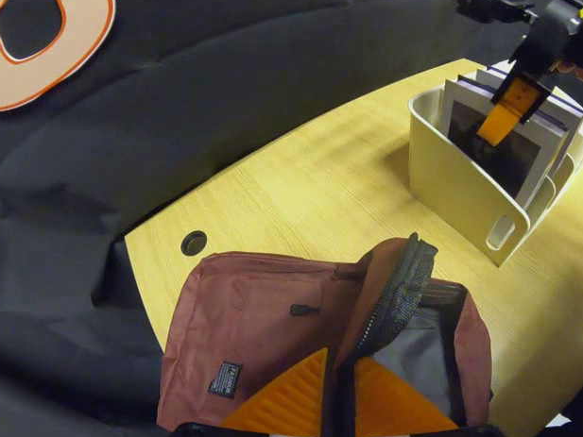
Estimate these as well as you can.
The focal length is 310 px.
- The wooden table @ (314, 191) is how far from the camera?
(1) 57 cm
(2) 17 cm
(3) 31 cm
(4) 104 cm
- 1
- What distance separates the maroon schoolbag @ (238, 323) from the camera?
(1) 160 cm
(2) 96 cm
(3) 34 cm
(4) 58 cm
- 3
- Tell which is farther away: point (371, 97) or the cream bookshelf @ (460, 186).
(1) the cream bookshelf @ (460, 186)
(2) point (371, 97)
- 2
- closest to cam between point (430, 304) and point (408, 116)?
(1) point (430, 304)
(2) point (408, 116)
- 1
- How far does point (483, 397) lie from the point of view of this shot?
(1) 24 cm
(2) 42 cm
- 1
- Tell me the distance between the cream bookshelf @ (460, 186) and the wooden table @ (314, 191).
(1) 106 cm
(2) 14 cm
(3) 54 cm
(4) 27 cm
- 4
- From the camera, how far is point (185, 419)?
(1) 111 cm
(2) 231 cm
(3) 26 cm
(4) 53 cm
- 3
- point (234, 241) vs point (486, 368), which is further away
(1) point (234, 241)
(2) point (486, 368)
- 1
